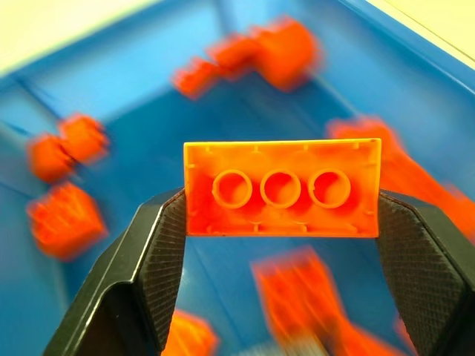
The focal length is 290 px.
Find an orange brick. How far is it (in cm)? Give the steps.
Pixel: (289, 188)
Opposite edges: (185, 188), (378, 188)
Apparent size = 378 - 185 = 193 px
Real size ≈ 6.0 cm
Distance = focal length × real size / apparent size = 290 × 6.0 / 193 = 9.0 cm
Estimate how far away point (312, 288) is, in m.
0.13
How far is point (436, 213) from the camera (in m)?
0.07
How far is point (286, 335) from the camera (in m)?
0.13
